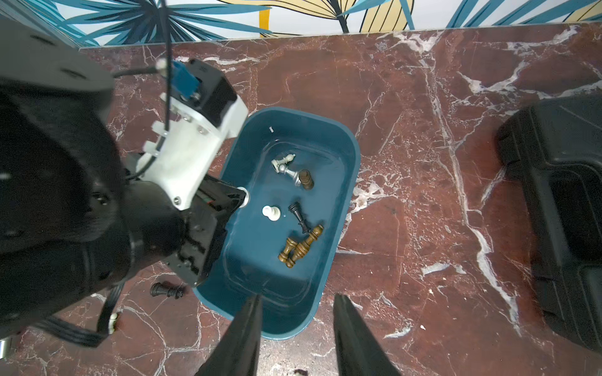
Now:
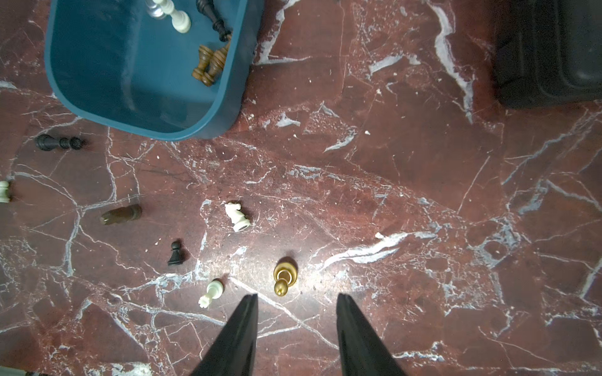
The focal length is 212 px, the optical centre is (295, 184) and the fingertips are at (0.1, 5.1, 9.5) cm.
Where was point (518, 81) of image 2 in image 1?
[559, 319]
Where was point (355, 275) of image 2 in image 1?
out of view
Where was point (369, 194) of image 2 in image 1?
out of view
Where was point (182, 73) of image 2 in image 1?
[268, 252]
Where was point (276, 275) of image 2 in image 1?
out of view
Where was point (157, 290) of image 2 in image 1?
out of view
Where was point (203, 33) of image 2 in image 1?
[287, 223]
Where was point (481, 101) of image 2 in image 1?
[527, 316]
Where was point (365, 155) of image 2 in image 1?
[421, 349]
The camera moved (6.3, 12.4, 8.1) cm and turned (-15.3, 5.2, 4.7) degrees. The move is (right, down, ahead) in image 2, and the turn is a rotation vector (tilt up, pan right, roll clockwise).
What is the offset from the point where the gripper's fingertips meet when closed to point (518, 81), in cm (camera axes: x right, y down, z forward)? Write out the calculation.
Same point in image 1: (559, 319)
Lens distortion: small, but non-square pixels can throw off triangulation
Depth ≈ 17.9 cm
Right of the camera ≈ 18.9 cm
Down from the camera ≈ -8.2 cm
From the fingertips = (right, down, depth) - fingertips = (18.9, -8.2, 17.9) - (0.1, 5.1, 9.5) = (18.8, -13.3, 8.4) cm
Would the fingertips close on that exact spot? no
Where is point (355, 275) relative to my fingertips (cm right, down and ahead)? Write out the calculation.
Same point in image 1: out of view, so can't triangulate
Depth ≈ 22.6 cm
Right of the camera ≈ 6.4 cm
Down from the camera ≈ 9.0 cm
From the fingertips = (right, down, depth) - fingertips = (6.4, 9.0, 22.6) - (0.1, 5.1, 9.5) = (6.3, 3.9, 13.1) cm
Would the fingertips close on that exact spot? no
